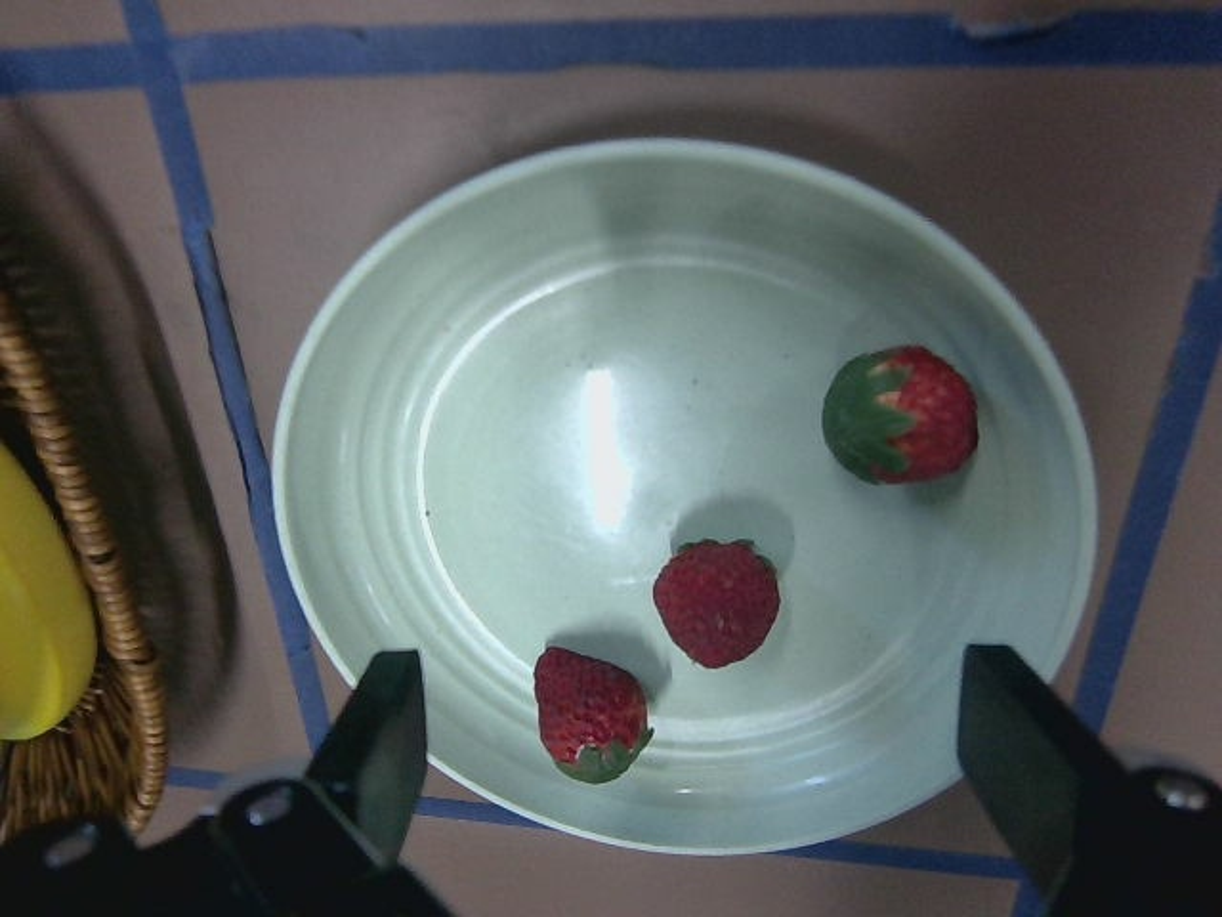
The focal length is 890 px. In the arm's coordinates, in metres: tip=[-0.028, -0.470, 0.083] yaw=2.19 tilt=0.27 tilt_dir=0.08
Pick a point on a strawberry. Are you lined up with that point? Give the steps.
Strawberry: at (898, 405)
Spot straight below the gripper: (719, 483)
Error right in the picture ≈ 0.038 m
Error up in the picture ≈ 0.031 m
Picture right, in the arm's axes = (cos(yaw), sin(yaw)) = (cos(2.19), sin(2.19)) = (-0.580, 0.814)
Picture up, in the arm's axes = (-sin(yaw), cos(yaw)) = (-0.814, -0.580)
Move = error right × picture right + error up × picture up = 0.038 × (-0.580, 0.814) + 0.031 × (-0.814, -0.580) = (-0.047, 0.013) m
Target = tip + move = (-0.028, -0.470) + (-0.047, 0.013) = (-0.075, -0.457) m
Distance to move = √((-0.047)² + 0.013²) = 0.049 m
Lined up (within 0.02 m)? 0.049 ≥ 0.02, so no
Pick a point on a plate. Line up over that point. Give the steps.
Plate: at (566, 377)
Spot straight below the gripper: (719, 483)
Error right in the picture ≈ -0.038 m
Error up in the picture ≈ 0.028 m
Picture right, in the arm's axes = (cos(yaw), sin(yaw)) = (cos(2.19), sin(2.19)) = (-0.580, 0.814)
Picture up, in the arm's axes = (-sin(yaw), cos(yaw)) = (-0.814, -0.580)
Move = error right × picture right + error up × picture up = -0.038 × (-0.580, 0.814) + 0.028 × (-0.814, -0.580) = (-0.001, -0.047) m
Target = tip + move = (-0.028, -0.470) + (-0.001, -0.047) = (-0.029, -0.517) m
Distance to move = √((-0.001)² + (-0.047)²) = 0.047 m
Lined up before moving (within 0.02 m)? 0.047 ≥ 0.02, so no
